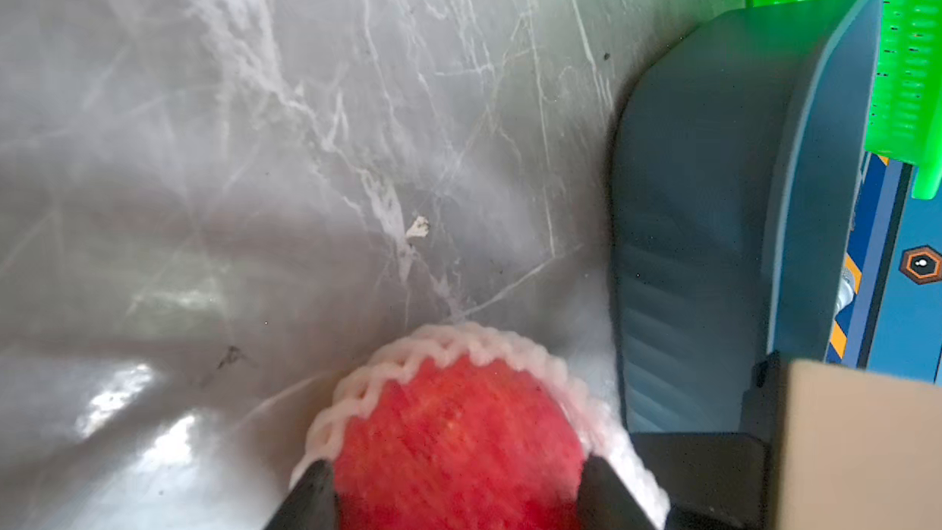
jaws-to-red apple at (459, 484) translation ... 0 mm left, then 4 mm up, then 2 mm back
